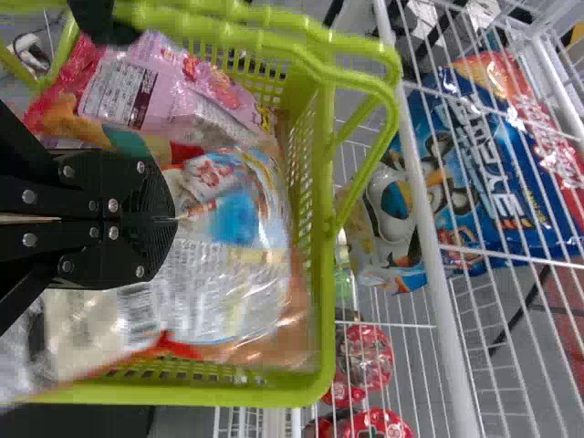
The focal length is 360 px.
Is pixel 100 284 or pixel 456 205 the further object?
pixel 456 205

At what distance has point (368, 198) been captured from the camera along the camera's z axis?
0.529 meters

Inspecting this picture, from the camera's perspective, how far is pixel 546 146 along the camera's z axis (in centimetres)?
40.3

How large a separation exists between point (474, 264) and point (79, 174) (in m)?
0.408

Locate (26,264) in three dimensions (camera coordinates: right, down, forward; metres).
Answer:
(-0.081, 0.014, 0.107)

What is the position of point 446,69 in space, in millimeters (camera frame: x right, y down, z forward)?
(191, -187, 452)

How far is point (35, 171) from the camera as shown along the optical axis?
0.105 metres

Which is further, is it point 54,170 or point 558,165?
point 558,165

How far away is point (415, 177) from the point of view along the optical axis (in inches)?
11.03

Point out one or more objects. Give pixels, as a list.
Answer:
- pink bag (183, 82)
- snack bag (247, 237)

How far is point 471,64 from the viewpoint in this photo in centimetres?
45.1

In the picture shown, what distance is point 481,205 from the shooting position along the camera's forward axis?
1.296 ft

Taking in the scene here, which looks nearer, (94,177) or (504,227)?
(94,177)

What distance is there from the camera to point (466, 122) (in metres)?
0.426

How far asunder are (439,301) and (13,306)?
0.741 feet

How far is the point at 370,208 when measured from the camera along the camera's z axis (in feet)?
1.702

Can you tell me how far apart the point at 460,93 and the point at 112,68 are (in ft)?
1.240

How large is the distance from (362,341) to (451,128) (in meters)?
0.350
